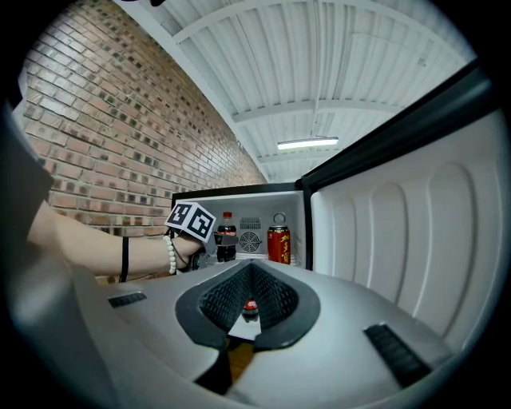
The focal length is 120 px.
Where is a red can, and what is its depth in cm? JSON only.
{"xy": [279, 243], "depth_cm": 30.7}
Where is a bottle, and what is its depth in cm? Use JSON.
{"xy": [226, 253], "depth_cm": 35.2}
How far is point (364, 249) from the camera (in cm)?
10.6
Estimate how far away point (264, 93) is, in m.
1.325
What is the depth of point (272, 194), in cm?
27.9
